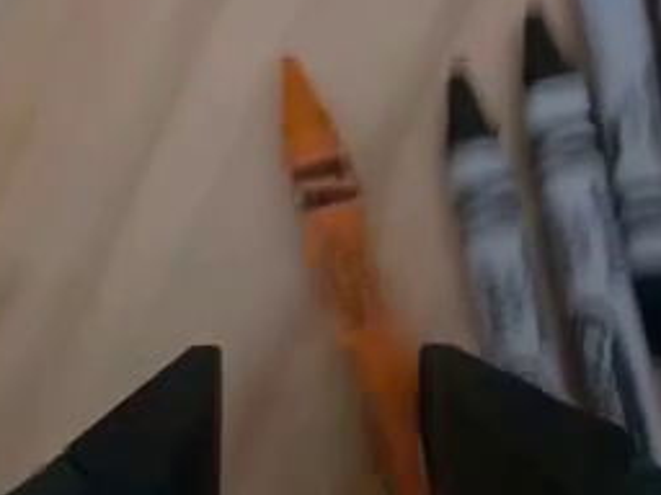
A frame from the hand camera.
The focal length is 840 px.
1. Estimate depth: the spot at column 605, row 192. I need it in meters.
around 0.118 m
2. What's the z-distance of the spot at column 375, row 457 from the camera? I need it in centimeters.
around 11.6 cm
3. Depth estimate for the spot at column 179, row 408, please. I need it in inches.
around 3.3 in
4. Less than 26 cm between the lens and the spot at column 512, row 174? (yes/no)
yes
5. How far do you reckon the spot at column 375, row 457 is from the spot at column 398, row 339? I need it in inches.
around 0.7 in
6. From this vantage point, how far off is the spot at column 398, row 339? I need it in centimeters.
around 11.7 cm
